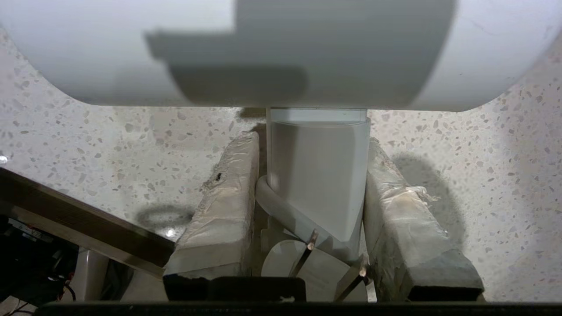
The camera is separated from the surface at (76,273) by 31.9 inches.
